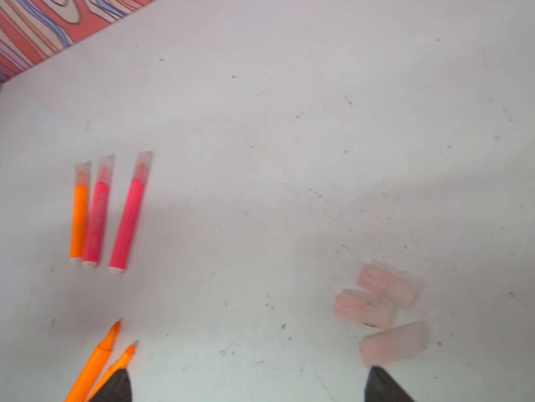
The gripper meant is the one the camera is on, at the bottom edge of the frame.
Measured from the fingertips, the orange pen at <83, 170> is 43 cm away.
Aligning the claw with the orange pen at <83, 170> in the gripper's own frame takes 23 cm to the left and 8 cm down.
